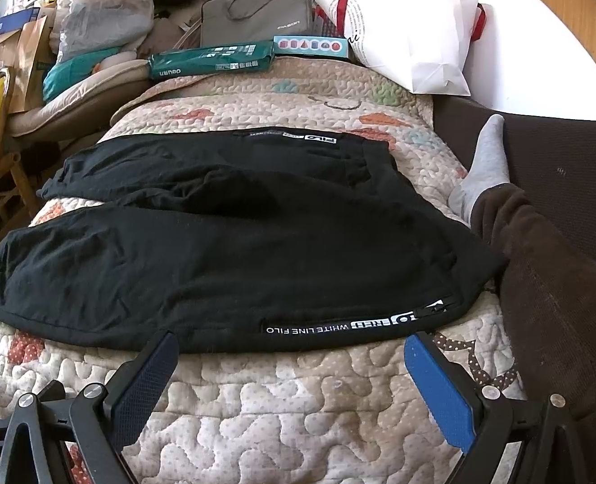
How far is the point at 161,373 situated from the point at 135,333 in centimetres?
8.2

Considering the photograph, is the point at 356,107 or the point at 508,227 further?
the point at 356,107

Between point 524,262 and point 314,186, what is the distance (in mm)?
204

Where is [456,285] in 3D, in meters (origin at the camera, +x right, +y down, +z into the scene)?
(0.132, 0.035, 0.202)

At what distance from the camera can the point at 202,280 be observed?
194 mm

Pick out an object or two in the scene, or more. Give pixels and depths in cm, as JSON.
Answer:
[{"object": "black pants", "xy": [228, 266], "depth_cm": 20.6}]

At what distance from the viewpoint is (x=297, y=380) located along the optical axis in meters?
0.149

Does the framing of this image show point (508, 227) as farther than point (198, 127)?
No

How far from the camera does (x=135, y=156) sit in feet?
1.069

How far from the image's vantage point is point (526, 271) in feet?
0.553

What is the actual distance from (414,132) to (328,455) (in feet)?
1.664

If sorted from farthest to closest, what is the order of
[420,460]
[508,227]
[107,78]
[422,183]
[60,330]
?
[107,78] > [422,183] > [508,227] > [60,330] > [420,460]

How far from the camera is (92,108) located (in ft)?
1.632

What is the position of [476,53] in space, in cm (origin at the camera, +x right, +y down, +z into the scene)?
(48.4, -51.5, 50.1)

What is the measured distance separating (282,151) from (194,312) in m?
0.244

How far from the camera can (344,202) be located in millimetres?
251

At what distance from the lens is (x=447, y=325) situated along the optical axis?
0.183 metres

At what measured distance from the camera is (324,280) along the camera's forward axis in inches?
8.06
